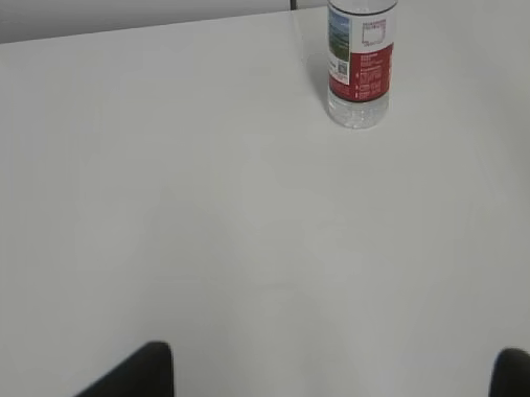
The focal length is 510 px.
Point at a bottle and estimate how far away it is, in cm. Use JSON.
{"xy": [363, 25], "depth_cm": 41.6}
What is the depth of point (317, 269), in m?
0.401
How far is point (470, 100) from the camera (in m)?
0.534
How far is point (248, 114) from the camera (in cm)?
52.7
